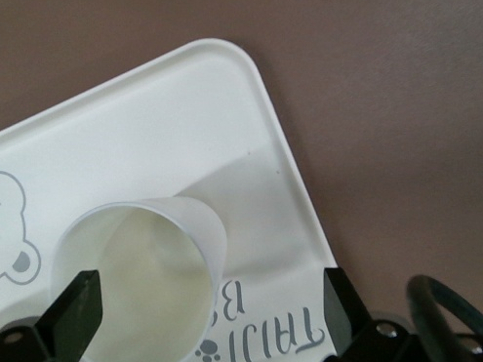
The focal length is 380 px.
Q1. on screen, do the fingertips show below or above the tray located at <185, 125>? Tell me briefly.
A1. The fingertips appear below the tray located at <185, 125> in the image.

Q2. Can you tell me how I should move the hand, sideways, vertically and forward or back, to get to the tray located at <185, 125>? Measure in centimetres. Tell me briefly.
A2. 2.1 centimeters left, 5.8 centimeters up and 8.9 centimeters forward.

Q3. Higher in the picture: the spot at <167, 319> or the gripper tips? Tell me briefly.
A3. The gripper tips are higher in the picture.

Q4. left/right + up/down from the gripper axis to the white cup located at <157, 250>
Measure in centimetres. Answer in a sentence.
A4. You'd move 3.9 centimeters left and 2.2 centimeters down.

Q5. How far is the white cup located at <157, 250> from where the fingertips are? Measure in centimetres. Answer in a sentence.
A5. It measures 8.8 centimeters.

